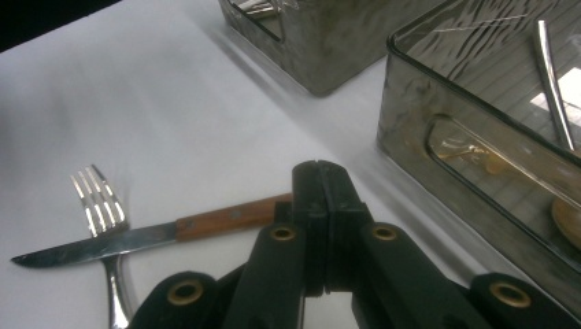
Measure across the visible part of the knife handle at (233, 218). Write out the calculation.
Actual size: about 1.3 cm
Edge pixels: (231, 207), (236, 229)
Size in pixels = sqrt((236 - 231)^2 + (229 - 207)^2) = 23 px
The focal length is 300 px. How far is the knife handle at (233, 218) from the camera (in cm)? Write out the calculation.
Depth = focal length * actual size / size in pixels = 300 * 1.3 / 23 = 17.0 cm
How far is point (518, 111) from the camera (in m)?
0.19
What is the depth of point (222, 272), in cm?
16.5
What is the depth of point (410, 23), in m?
0.14
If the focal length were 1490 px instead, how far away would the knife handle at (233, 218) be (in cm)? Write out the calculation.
Depth = focal length * actual size / size in pixels = 1490 * 1.3 / 23 = 84.2 cm
